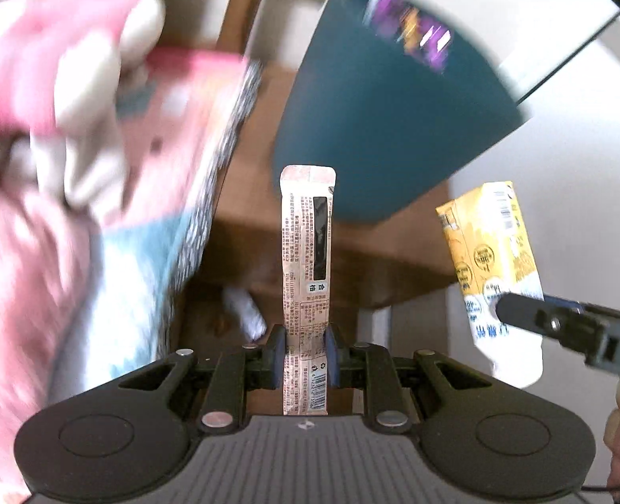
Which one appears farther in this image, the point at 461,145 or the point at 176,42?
the point at 176,42

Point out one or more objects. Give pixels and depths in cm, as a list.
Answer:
- small white-and-purple crumpled packet [245,310]: 74.6 cm

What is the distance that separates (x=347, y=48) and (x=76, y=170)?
1.018ft

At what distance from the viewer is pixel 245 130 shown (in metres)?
0.433

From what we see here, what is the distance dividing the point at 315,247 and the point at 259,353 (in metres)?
0.050

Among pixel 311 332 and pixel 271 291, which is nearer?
pixel 311 332

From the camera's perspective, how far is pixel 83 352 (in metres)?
0.246

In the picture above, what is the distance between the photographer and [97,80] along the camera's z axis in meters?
0.196

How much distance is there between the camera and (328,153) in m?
0.304

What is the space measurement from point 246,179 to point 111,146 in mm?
196

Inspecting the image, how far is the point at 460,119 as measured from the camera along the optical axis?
0.745ft

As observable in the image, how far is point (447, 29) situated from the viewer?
0.288 metres

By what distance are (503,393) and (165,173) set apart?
41.0 cm

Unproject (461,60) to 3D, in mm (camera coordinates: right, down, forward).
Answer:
(206, -263, 303)

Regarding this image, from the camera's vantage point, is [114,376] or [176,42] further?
[176,42]

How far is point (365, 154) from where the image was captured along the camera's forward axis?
11.64 inches

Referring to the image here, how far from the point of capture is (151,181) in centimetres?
34.2

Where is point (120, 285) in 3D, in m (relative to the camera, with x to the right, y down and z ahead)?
(-0.219, 0.036, 0.291)
